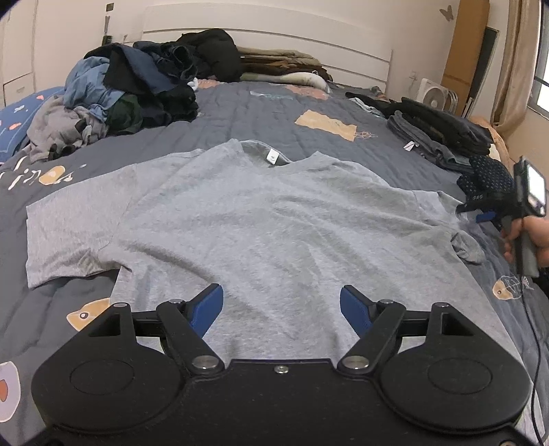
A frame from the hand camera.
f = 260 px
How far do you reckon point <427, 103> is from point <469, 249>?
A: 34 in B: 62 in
B

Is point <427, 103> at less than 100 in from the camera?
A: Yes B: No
A

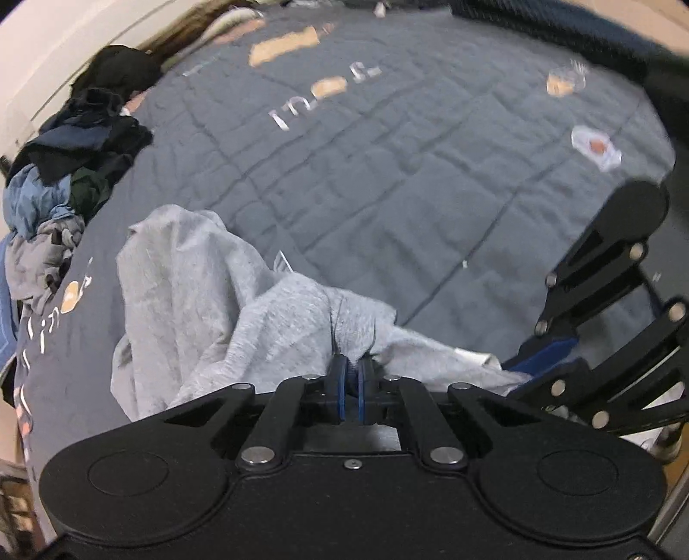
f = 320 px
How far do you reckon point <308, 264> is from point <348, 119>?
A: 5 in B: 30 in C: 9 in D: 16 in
C

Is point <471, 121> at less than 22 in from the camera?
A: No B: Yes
B

